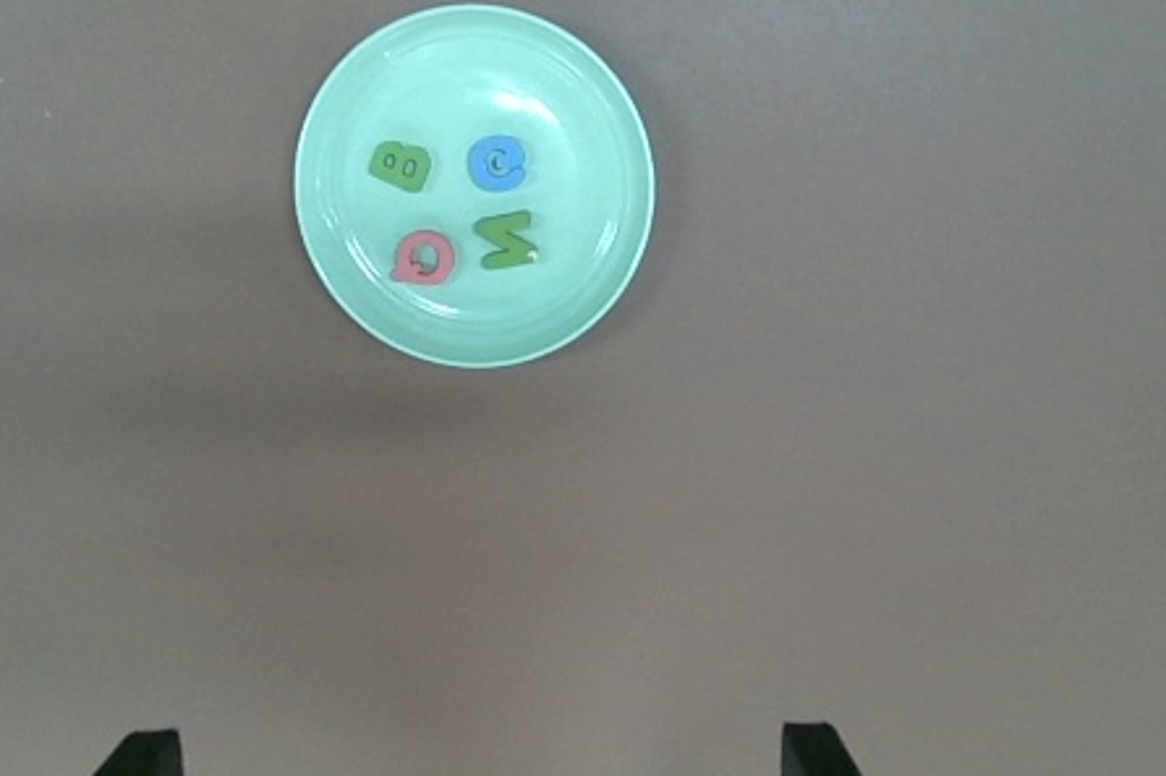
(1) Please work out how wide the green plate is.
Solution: 7.7 inches
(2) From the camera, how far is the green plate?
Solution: 22.5 inches
